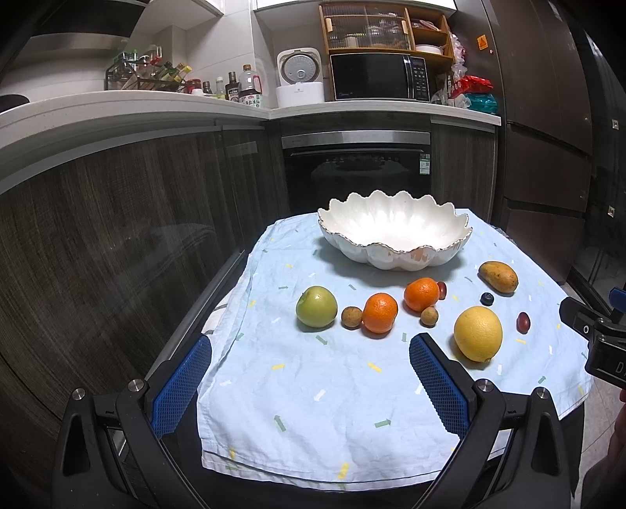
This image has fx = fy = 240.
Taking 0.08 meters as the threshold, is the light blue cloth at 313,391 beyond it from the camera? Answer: Yes
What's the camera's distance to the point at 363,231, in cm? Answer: 49.1 centimeters
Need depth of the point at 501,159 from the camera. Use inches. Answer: 27.7 inches
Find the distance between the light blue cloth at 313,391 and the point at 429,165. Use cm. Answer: 92.9 centimeters
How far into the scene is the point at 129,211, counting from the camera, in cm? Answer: 25.7 centimeters
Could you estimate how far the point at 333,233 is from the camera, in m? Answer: 0.350 meters
